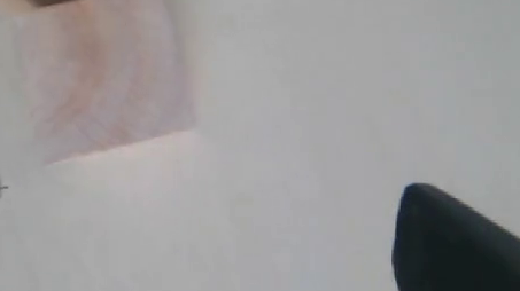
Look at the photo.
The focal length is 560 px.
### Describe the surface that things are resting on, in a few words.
A plain, whitish surface

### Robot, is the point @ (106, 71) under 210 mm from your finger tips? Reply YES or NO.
YES

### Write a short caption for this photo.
Wooden block on a white surface

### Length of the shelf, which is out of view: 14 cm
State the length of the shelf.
The shelf is 14 cm long.

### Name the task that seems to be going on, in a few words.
Possibly picking up or placing a block

